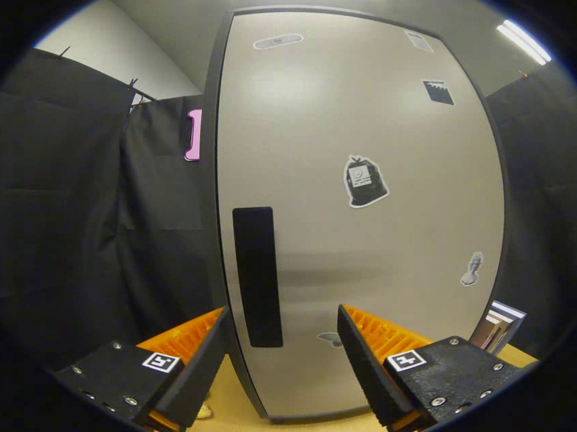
Query: Tell me how wide the tall black handle is. In meters, please. Roughly is fine. Number only.
Result: 0.03
